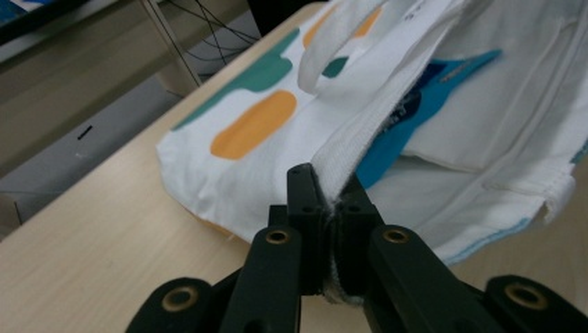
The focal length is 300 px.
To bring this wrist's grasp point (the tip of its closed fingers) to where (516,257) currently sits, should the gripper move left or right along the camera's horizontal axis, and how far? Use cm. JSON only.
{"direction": "right", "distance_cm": 15.2}

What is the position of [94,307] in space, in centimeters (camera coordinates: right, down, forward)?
(-19.5, 13.7, 29.2)

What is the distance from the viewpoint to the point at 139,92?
7.774 ft

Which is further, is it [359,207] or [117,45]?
[117,45]

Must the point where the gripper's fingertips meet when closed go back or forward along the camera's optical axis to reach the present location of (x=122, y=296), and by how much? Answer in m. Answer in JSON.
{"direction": "forward", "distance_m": 0.178}

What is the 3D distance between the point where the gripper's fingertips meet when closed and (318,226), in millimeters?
34

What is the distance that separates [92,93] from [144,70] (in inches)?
10.92

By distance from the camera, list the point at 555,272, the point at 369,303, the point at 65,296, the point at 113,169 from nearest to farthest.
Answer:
the point at 369,303 < the point at 555,272 < the point at 65,296 < the point at 113,169

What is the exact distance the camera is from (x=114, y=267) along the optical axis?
32.1cm

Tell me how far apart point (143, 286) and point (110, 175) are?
8.75 inches

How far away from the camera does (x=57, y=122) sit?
138.9cm

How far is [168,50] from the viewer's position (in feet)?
5.308

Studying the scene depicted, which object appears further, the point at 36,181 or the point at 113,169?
the point at 36,181

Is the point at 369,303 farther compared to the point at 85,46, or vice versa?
the point at 85,46

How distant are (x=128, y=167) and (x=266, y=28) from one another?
1.364 m

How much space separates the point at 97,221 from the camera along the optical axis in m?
0.380

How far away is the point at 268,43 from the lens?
1.993 ft

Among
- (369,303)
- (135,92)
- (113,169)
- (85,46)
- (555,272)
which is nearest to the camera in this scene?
(369,303)

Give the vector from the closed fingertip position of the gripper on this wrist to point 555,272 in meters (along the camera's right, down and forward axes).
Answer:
(0.169, 0.065, 0.090)

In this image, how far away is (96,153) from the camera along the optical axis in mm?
1915

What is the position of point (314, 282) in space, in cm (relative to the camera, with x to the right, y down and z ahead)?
(0.6, 3.2, 8.3)

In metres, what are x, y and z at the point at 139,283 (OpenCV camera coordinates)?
(-0.153, 0.116, 0.296)

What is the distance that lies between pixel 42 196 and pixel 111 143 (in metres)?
0.477

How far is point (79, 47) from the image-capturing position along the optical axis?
1.338 meters

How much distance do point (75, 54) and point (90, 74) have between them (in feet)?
0.324

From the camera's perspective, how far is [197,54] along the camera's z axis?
214.0 cm
